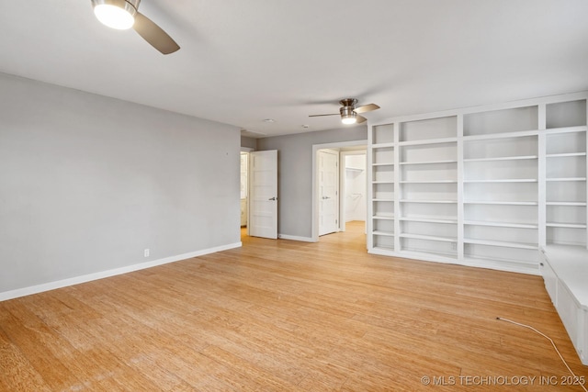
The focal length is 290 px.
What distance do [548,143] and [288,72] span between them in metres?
3.98

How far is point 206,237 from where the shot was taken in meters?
5.54

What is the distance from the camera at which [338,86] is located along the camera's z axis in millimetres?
3703

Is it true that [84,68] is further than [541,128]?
No

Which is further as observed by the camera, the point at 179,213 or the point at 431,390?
the point at 179,213

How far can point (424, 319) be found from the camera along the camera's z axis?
9.22 ft

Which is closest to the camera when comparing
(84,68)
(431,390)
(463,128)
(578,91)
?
(431,390)

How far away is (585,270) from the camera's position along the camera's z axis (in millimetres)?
2760

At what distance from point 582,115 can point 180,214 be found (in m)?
6.31

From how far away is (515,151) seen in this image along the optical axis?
14.8 feet

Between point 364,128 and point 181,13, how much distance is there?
457 cm

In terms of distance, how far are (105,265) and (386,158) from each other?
5.06 metres

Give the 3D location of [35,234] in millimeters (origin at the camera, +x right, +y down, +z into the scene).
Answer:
(-3094, 462, 3480)

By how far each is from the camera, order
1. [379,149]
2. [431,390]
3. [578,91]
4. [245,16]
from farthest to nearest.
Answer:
[379,149] > [578,91] > [245,16] > [431,390]

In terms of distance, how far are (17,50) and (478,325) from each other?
5011 millimetres

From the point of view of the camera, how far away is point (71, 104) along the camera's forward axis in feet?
12.4

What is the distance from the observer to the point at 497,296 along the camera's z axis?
11.1 ft

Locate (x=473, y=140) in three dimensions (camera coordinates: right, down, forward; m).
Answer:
(2.91, -0.89, 4.72)

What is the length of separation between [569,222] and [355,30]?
422 cm

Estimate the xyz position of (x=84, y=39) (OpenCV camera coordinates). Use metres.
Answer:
(-1.83, -1.37, 2.54)

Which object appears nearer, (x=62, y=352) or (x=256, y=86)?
(x=62, y=352)

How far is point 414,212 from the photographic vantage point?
5.42 meters

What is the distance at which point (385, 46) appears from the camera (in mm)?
2654
